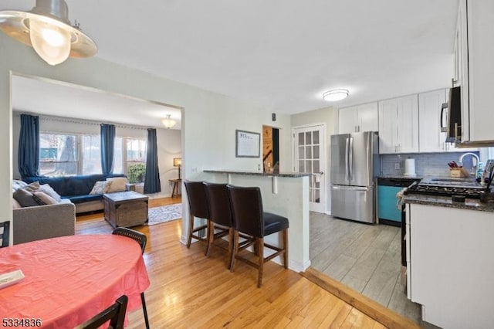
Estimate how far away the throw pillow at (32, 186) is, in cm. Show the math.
Opposite edges: (22, 188), (39, 182)
Actual size ~ 30.7 cm
Apparent size = sqrt((39 - 22)**2 + (188 - 182)**2) = 18 px
Focal length ~ 210 px
Depth = focal length * actual size / apparent size = 210 * 30.7 / 18 = 358.2 cm
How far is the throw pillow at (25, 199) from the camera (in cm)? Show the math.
Opposite edges: (18, 188), (33, 206)
Actual size ~ 32.0 cm
Apparent size = sqrt((33 - 18)**2 + (206 - 188)**2) = 23 px
Depth = focal length * actual size / apparent size = 210 * 32.0 / 23 = 292.2 cm
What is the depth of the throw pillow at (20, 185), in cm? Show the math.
Opposite edges: (12, 184), (27, 184)
Actual size ~ 27.9 cm
Apparent size = 27 - 12 = 15 px
Depth = focal length * actual size / apparent size = 210 * 27.9 / 15 = 390.6 cm
